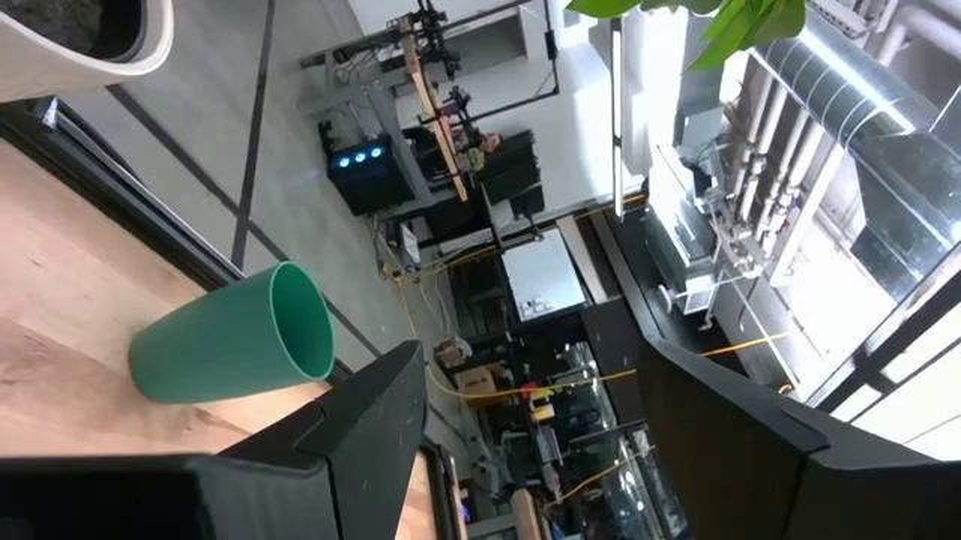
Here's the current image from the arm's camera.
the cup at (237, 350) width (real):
0.068 m
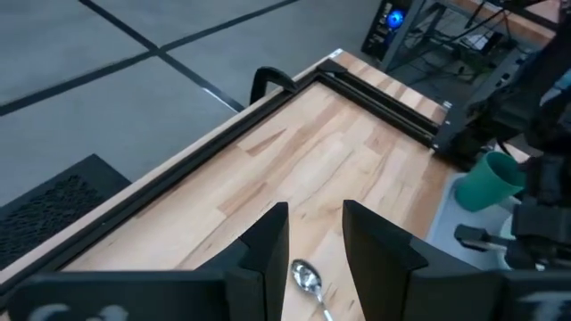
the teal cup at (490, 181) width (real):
0.071 m
